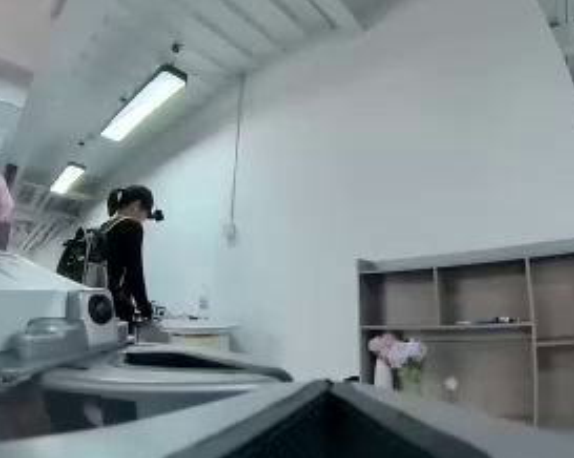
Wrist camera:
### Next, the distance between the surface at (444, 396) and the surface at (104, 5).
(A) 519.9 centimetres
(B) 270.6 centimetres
B

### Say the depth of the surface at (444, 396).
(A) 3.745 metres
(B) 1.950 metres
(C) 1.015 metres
C

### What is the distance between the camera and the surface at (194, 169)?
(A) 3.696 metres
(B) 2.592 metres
B

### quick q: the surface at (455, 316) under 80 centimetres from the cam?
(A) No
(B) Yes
A

